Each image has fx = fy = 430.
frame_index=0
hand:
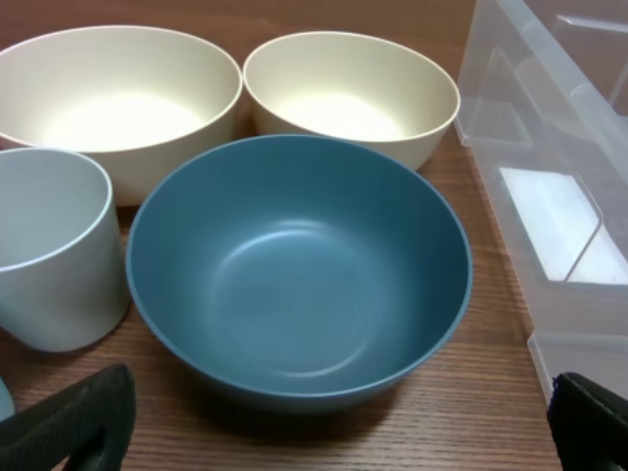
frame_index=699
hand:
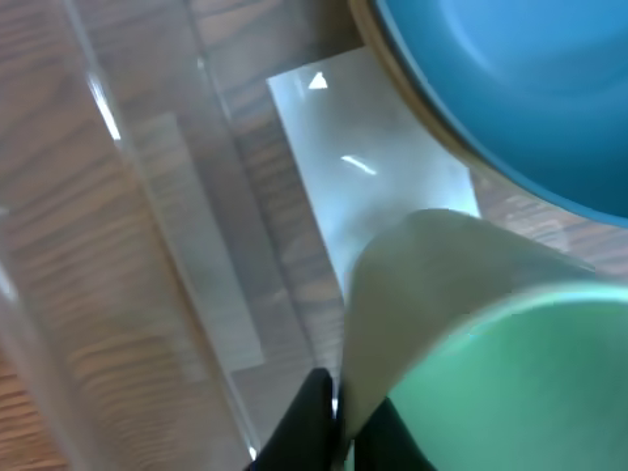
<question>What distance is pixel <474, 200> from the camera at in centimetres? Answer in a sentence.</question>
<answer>Pixel <474, 200> sits about 19.2 cm away.</answer>
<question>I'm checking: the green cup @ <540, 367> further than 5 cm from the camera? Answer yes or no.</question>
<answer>Yes</answer>
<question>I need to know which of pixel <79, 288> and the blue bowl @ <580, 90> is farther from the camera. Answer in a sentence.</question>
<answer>Pixel <79, 288> is more distant.</answer>
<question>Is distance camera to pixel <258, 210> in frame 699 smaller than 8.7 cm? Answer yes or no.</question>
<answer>No</answer>
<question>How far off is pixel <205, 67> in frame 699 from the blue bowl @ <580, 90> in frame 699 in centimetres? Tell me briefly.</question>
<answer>About 15.6 cm.</answer>
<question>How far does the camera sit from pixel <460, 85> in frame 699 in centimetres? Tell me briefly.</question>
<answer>Estimated at 16.4 cm.</answer>
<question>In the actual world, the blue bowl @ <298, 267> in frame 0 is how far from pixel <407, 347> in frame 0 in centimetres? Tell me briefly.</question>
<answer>Around 8.8 cm, point to point.</answer>
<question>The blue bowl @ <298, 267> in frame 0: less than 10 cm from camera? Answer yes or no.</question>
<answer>No</answer>
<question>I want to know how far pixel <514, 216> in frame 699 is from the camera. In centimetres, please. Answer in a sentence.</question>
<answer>It's roughly 19.5 cm from the lens.</answer>
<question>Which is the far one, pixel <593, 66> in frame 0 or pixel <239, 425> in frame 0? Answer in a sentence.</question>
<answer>The more distant is pixel <593, 66> in frame 0.</answer>
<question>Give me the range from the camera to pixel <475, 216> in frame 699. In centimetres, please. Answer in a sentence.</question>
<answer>I'd say 19.3 cm.</answer>
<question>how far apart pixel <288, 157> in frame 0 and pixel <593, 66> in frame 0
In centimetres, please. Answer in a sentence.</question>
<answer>That's roughly 34.9 cm.</answer>
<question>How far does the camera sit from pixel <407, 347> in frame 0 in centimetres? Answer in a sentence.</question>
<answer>Its depth is about 22.7 cm.</answer>
